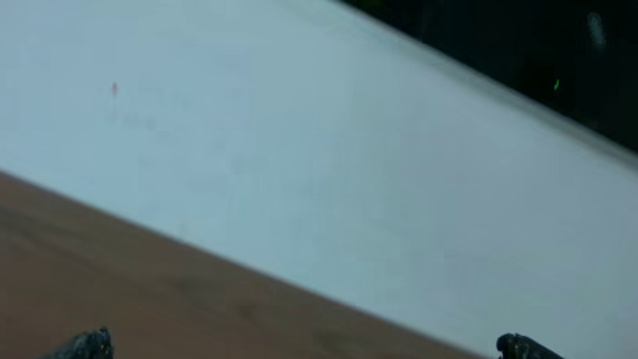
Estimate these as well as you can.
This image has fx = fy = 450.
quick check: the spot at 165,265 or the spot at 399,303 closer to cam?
The spot at 165,265.
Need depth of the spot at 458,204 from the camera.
63.1 cm.
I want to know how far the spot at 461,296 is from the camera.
68.3 cm.
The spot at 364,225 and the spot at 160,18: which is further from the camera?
The spot at 364,225.
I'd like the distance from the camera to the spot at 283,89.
56.4 cm.
